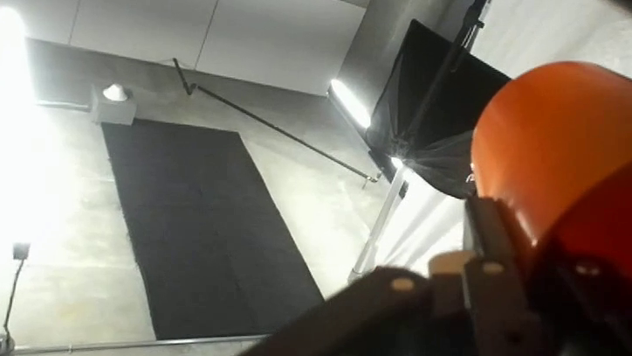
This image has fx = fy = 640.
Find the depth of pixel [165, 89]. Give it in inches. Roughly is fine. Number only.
207
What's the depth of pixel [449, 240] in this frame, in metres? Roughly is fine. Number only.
2.26
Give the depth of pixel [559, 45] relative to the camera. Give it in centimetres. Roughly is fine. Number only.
190
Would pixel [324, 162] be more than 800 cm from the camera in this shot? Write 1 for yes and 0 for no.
0
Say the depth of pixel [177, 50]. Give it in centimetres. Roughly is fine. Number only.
553
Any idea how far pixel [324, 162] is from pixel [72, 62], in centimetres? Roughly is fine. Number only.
207
